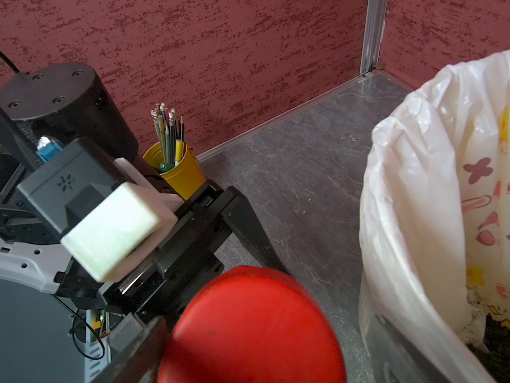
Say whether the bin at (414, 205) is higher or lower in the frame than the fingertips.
higher
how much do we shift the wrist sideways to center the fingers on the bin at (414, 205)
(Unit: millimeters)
107 millimeters right
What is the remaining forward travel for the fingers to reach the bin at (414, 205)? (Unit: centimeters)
9.6 centimeters
